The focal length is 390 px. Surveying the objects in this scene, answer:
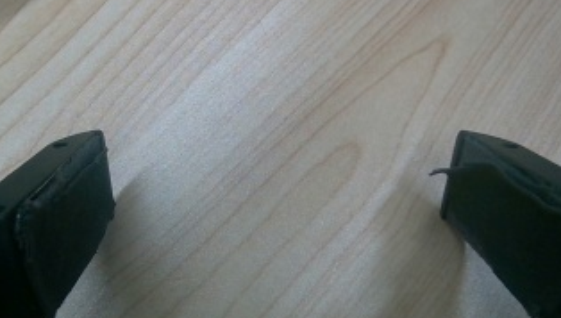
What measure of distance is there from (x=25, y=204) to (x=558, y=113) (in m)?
0.136

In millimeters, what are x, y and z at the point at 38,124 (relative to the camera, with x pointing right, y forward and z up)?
(-69, 104, 10)

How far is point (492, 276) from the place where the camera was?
9.8 centimetres

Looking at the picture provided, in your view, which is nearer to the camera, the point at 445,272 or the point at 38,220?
the point at 38,220

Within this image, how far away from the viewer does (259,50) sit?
0.393 ft

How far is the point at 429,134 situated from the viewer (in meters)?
0.113

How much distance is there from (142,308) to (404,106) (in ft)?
0.292

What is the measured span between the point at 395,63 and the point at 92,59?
9.3 centimetres

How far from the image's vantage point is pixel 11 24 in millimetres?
117

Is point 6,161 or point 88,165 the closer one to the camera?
point 88,165

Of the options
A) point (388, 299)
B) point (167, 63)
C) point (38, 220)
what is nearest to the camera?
point (38, 220)

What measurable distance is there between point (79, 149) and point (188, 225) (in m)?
0.034

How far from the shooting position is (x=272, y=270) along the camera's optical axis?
3.72 inches

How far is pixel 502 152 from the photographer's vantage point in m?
0.075

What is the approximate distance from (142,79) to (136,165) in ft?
0.091

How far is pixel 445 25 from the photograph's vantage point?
12.9 centimetres

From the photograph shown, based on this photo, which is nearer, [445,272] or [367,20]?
[445,272]

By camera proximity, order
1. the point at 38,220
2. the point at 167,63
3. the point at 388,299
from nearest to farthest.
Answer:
1. the point at 38,220
2. the point at 388,299
3. the point at 167,63

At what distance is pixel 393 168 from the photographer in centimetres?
10.8

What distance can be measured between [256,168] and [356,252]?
3.3 centimetres

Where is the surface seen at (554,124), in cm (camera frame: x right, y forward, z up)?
(7.8, 11.7, 1.0)

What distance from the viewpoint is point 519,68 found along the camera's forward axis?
4.88 inches

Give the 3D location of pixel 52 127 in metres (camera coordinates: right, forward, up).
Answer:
(-0.064, 0.104, 0.009)
